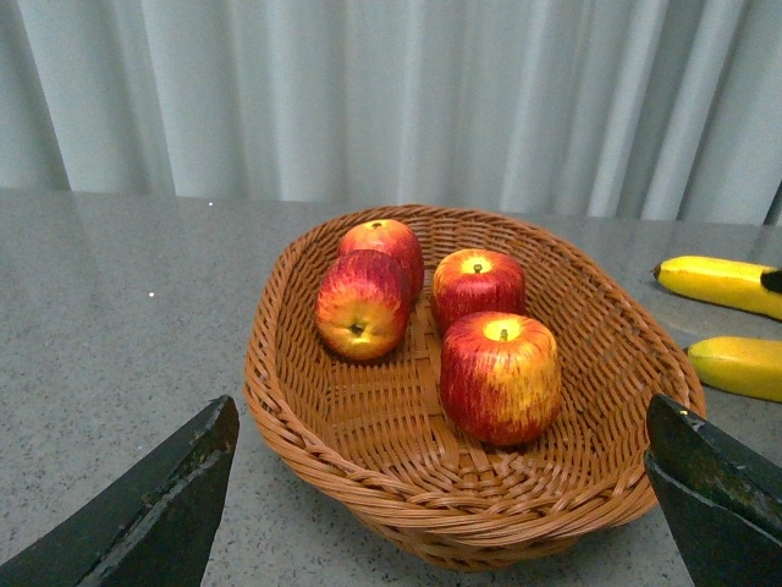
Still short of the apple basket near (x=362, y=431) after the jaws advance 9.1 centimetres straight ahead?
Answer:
yes
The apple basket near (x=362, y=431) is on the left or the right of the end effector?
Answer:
left
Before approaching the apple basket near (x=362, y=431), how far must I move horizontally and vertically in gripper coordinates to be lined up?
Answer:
left: 2.5 centimetres and down: 13.9 centimetres
